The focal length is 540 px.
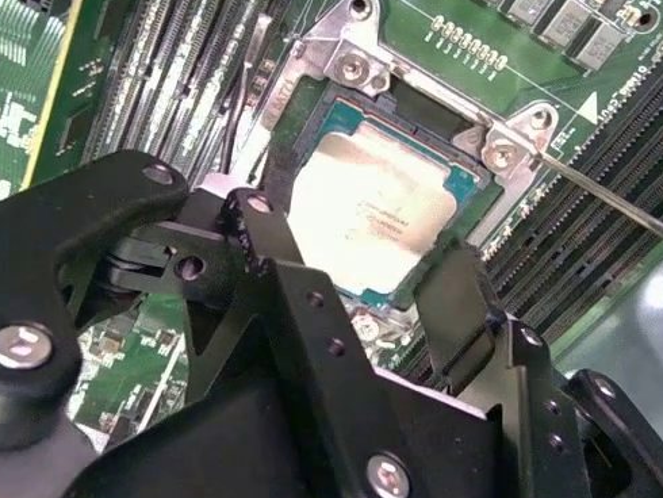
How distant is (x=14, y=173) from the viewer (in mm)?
159

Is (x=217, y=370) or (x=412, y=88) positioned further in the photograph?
(x=412, y=88)

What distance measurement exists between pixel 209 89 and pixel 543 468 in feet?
0.384

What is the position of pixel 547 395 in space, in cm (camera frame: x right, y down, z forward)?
(3.9, 2.6, 9.6)

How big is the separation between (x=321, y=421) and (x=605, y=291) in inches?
5.46

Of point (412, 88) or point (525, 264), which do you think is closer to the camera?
point (412, 88)

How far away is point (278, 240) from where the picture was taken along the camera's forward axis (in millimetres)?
103

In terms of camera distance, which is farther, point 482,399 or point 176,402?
point 176,402

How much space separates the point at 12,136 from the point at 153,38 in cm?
5.4

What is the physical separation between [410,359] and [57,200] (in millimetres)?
137

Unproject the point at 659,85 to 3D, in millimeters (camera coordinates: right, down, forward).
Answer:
(83, -41, 135)

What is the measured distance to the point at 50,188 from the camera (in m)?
0.085

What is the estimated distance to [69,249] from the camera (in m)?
0.076

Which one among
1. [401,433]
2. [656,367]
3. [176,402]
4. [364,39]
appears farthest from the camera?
[176,402]

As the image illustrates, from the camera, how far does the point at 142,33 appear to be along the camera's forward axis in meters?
0.134

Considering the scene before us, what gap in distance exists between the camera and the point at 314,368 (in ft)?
0.238

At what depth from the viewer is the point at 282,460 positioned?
67 millimetres

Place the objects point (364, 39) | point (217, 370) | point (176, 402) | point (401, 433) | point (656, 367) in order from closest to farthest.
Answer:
point (401, 433)
point (217, 370)
point (364, 39)
point (656, 367)
point (176, 402)

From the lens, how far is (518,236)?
6.33 inches

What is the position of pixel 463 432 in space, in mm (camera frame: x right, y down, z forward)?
(21, 30, 86)

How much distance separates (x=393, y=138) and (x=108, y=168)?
0.243ft

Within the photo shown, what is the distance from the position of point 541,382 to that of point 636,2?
96mm

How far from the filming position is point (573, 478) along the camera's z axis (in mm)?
79
